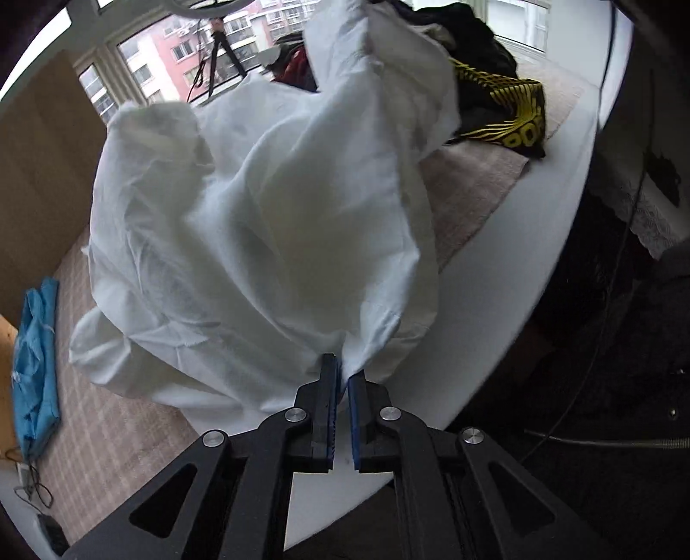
Locate the checked mat and estimate the distance from the camera (mm). -> [470, 181], 236 mm
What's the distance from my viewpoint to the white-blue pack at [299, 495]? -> I can't see the white-blue pack here.
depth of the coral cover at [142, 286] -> I can't find the coral cover in this picture.
The point at [327, 345] — depth? -> The point at [327, 345] lies at roughly 110 mm from the camera.
Estimate the distance from the camera to the white garment at [268, 224]. -> From the viewpoint of this photo, the white garment at [268, 224] is 98 mm away.
